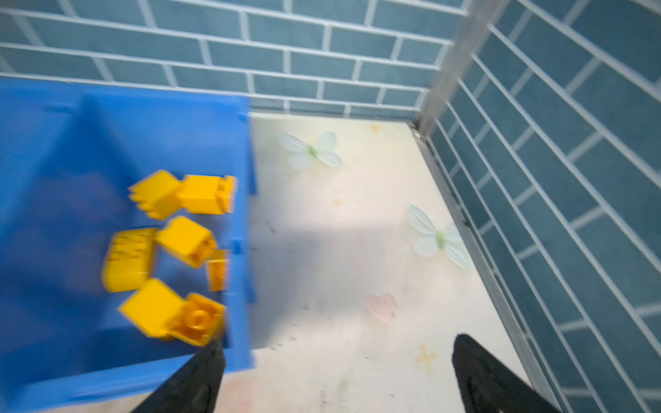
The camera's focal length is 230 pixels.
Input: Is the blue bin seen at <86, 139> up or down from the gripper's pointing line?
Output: up
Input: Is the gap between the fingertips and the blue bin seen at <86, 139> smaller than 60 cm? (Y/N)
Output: Y
